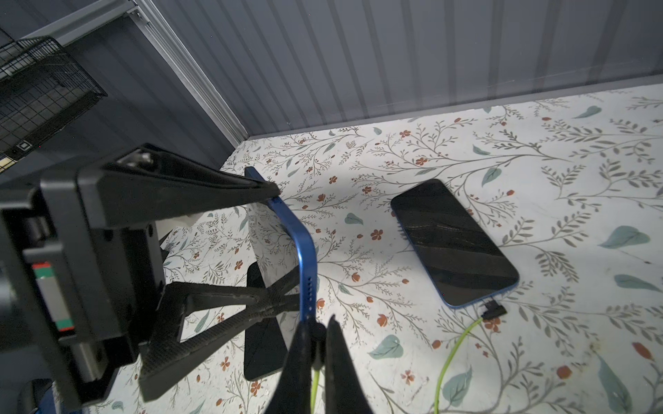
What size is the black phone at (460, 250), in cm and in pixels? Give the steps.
Physical span ≈ 14.7 cm
Opposite edges: (422, 183), (487, 297)
Span in the image = √((487 - 422)² + (297 - 183)²) = 131 px
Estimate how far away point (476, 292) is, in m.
0.220
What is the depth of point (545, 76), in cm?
33.7
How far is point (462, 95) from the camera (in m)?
0.401
